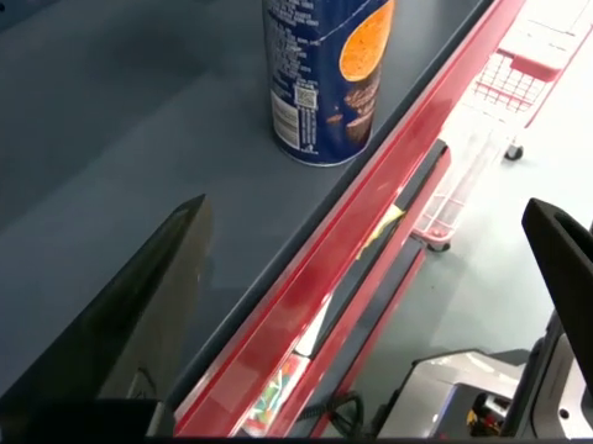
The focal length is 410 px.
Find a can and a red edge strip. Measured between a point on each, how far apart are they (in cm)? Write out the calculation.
Can: pixel (329, 35), depth ≈ 19.4 cm
Red edge strip: pixel (224, 395), depth ≈ 20.2 cm
Offset in the image plane ≈ 18.4 cm
Depth offset = 20.2 - 19.4 = 0.8 cm
Straight-line distance = √(offset in the image plane² + depth offset²) = √(18.4² + 0.8²) = 18.4 cm
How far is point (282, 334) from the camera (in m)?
0.227
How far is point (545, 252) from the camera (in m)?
0.120
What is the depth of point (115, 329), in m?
0.080
